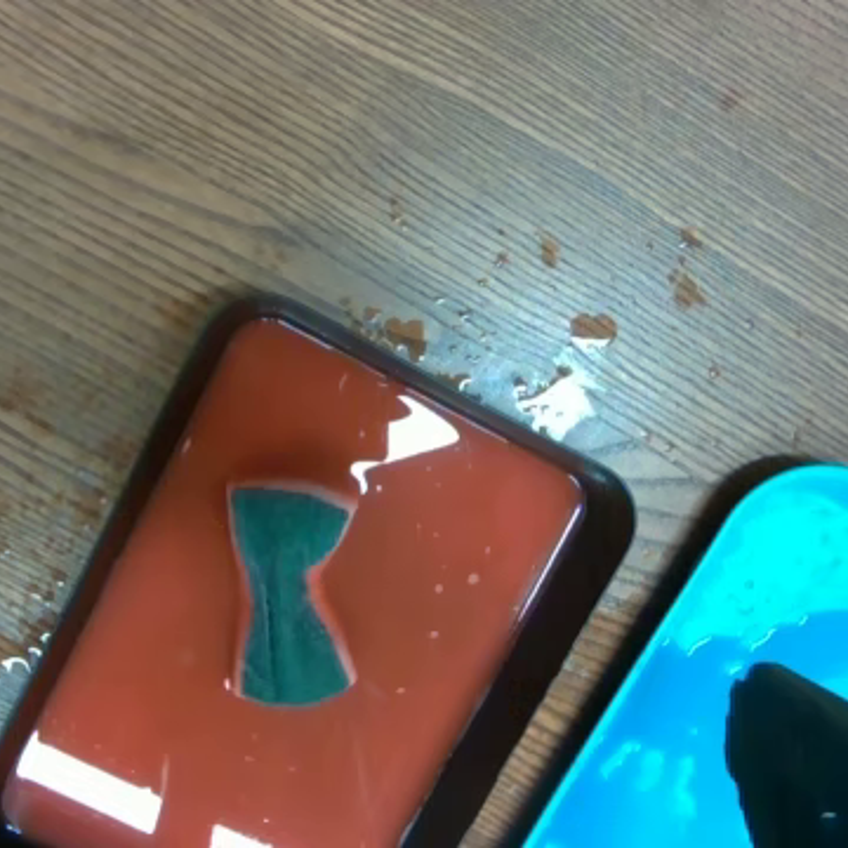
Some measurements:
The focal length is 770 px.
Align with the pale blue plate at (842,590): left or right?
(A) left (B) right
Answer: B
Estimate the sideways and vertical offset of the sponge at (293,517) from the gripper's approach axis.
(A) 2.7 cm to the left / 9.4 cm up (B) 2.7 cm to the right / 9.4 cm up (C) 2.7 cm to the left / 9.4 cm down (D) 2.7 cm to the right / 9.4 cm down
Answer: C
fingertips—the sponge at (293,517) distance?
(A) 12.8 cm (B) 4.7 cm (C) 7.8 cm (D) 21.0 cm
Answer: D
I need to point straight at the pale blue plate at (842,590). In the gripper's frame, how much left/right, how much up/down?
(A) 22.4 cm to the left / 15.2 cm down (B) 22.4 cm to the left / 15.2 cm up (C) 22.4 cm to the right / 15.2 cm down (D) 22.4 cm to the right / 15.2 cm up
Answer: C
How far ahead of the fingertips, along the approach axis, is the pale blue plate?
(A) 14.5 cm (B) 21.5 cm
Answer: B
